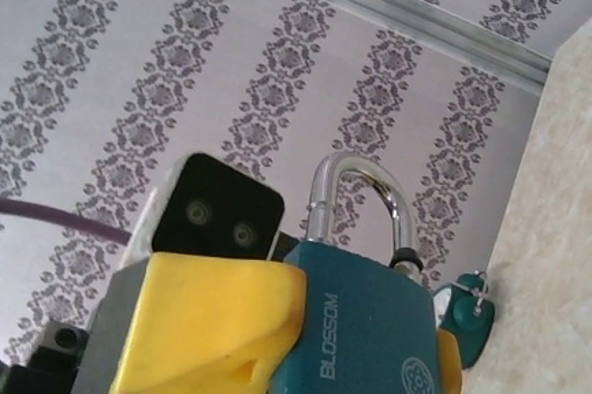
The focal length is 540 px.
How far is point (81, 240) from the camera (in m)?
0.671
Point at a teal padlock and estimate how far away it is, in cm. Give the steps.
Location: (464, 309)
Edge pixels: (456, 280), (476, 358)
Size in the image = sqrt((476 - 456)**2 + (358 - 280)**2) = 81 px
Physical size ~ 8.7 cm
Distance = focal length * physical size / size in the image = 540 * 8.7 / 81 = 58.0 cm
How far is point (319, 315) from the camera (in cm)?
10.1
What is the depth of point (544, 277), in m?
0.504
